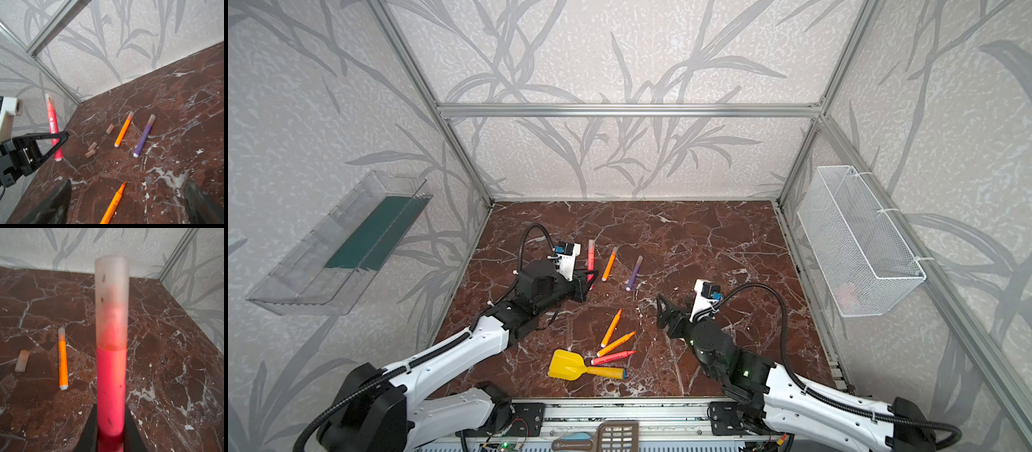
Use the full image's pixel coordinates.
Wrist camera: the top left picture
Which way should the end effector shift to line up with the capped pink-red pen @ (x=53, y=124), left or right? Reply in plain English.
To line up with the capped pink-red pen @ (x=53, y=124), the gripper must shift left.
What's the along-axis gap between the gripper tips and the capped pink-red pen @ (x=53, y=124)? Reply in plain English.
Measured along the approach axis, the fingertips are short of the capped pink-red pen @ (x=53, y=124) by 16.2 cm.
